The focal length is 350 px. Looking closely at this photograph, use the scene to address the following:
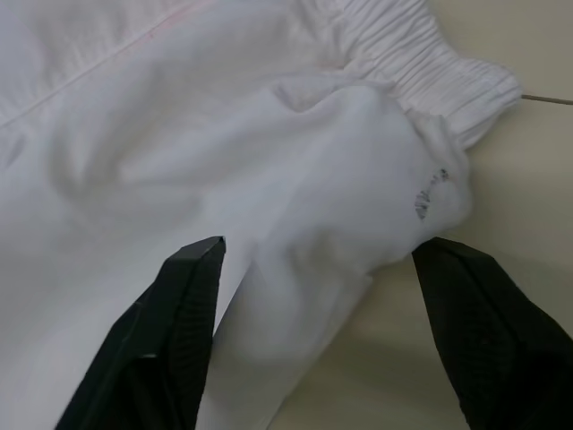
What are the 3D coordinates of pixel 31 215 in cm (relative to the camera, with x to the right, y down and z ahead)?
(-8.5, 0.0, 11.8)

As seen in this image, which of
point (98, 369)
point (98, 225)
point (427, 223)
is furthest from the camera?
point (98, 225)

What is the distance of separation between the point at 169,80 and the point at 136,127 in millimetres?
19

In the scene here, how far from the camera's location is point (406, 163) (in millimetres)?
85

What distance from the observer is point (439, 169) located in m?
0.088

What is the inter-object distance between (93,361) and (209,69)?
0.299 ft

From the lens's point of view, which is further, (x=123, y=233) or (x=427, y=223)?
(x=123, y=233)

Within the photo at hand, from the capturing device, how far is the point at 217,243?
8.9cm

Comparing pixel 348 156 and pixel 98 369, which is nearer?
pixel 98 369

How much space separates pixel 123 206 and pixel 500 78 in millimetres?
124

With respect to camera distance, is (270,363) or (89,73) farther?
(89,73)

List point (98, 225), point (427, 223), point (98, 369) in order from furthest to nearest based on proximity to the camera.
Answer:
point (98, 225)
point (427, 223)
point (98, 369)

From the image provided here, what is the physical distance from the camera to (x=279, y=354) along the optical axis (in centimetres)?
8.6

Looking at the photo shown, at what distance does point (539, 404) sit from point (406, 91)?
86 mm

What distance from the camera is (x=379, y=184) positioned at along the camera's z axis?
0.083 metres

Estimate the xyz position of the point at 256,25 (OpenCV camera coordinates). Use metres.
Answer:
(-0.009, -0.064, 0.118)

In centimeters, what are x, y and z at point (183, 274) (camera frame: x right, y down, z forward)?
(-2.1, 1.2, 7.3)

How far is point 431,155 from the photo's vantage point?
0.296 feet

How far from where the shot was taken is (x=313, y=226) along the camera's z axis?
0.284 ft

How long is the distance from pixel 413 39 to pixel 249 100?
0.185ft

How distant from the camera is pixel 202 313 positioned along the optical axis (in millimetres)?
76

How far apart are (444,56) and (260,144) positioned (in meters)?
0.064

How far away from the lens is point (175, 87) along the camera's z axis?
11.4cm
